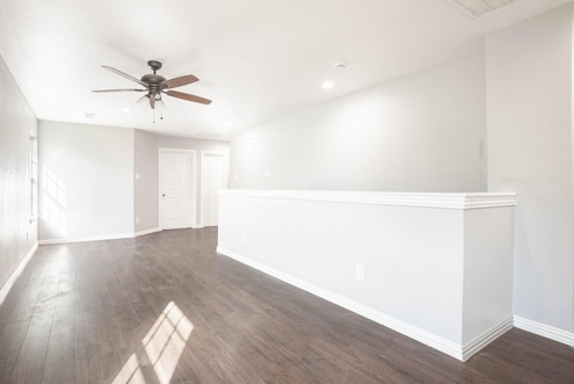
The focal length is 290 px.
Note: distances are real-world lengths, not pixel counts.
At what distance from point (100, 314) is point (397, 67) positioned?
4.04m

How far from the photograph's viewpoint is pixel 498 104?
2.74 metres

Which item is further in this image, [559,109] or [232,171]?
[232,171]

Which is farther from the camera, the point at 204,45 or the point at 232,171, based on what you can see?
the point at 232,171

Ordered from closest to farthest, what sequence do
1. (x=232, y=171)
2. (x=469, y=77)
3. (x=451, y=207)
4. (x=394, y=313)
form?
(x=451, y=207) < (x=394, y=313) < (x=469, y=77) < (x=232, y=171)

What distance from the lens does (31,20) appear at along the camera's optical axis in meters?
2.20

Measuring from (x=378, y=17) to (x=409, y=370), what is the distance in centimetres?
263

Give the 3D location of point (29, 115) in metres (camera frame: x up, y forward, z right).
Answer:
(1.26, 4.38, -4.26)

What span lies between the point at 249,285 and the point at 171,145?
17.5 ft

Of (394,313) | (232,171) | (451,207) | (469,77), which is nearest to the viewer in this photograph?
(451,207)

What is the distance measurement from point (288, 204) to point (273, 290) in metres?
1.00

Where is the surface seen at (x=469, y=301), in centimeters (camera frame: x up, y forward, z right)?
(-76, 218, 125)

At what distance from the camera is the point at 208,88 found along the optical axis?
3.98 metres

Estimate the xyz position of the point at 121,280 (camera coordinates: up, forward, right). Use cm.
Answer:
(-111, 347, -210)

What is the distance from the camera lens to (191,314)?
102 inches

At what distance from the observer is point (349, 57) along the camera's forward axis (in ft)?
10.5

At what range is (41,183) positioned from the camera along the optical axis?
529 cm

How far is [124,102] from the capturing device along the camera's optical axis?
14.4ft

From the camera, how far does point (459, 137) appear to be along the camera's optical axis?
10.9ft

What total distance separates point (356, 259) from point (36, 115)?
19.8ft

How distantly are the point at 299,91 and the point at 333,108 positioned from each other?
706mm

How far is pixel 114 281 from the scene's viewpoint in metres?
3.42

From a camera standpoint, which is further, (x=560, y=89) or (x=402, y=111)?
(x=402, y=111)
